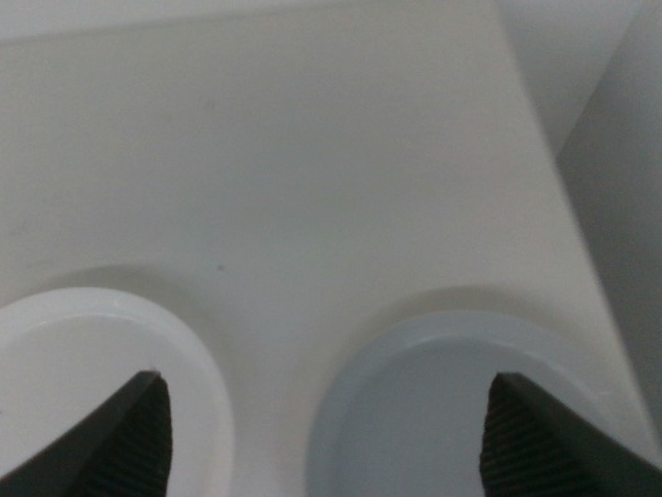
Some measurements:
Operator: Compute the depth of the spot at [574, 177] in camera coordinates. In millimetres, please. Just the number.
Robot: 729
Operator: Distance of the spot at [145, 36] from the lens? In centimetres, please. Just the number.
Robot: 47.6
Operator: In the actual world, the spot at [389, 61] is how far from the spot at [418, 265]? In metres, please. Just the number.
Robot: 0.163
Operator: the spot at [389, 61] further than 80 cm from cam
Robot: nope
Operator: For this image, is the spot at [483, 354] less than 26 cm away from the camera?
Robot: nope
